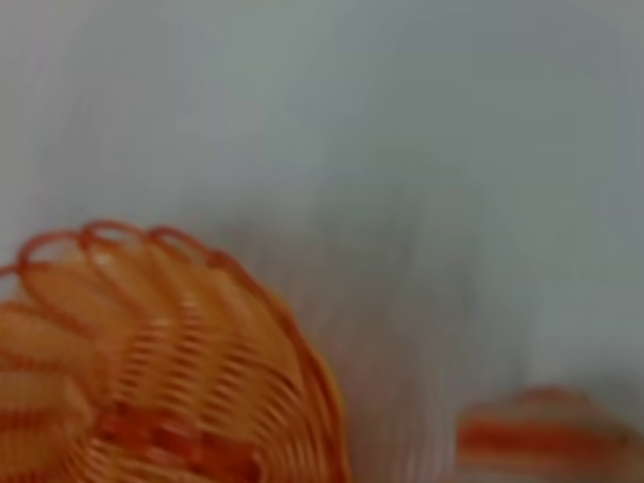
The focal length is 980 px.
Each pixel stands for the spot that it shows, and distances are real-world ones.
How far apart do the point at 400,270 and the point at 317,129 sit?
0.065m

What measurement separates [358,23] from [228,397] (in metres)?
0.138

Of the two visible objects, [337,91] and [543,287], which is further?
[337,91]

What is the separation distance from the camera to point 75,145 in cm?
42.1

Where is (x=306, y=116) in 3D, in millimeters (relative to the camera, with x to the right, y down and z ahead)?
(-5, -45, 352)

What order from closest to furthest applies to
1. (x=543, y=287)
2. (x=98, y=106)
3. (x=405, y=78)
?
1. (x=543, y=287)
2. (x=405, y=78)
3. (x=98, y=106)

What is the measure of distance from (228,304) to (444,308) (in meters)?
0.071

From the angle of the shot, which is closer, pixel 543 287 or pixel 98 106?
pixel 543 287

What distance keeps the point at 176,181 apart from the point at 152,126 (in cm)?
3.1

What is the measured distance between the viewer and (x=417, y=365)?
30.2 cm

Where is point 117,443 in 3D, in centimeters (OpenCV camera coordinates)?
(-7.2, 7.2, 35.4)

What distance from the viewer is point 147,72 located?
408 millimetres

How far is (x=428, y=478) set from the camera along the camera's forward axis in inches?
11.46

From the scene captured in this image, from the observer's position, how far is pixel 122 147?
403 millimetres

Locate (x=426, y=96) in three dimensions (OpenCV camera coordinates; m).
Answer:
(0.035, -0.048, 0.325)

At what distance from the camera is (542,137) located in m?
0.299

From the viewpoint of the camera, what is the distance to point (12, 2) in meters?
0.477

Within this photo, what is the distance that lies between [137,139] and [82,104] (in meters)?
0.041

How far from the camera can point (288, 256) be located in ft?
1.115

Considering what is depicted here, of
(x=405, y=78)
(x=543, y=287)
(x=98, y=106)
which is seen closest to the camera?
(x=543, y=287)

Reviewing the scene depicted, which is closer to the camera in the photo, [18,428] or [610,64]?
[610,64]

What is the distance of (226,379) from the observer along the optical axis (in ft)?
1.095

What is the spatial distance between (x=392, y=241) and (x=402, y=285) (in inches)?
0.62
